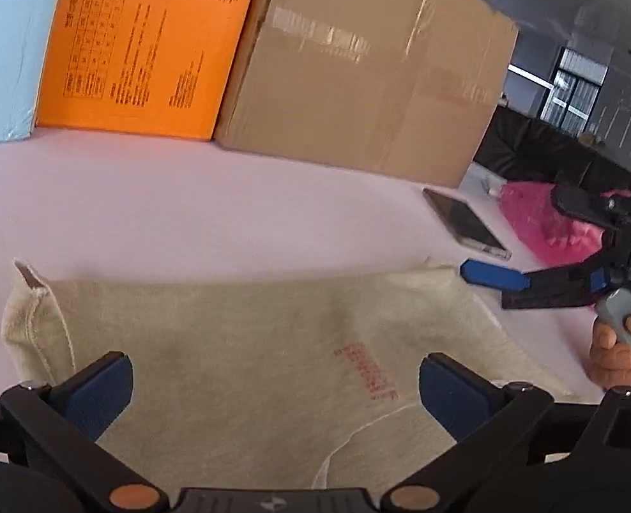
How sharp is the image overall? It is somewhat soft and grainy, so fine print is hard to read.
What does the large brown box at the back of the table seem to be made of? Cardboard
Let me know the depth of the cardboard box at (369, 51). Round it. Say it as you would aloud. fifty-two centimetres
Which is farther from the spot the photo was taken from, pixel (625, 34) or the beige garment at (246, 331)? pixel (625, 34)
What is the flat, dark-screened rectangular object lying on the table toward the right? A phone
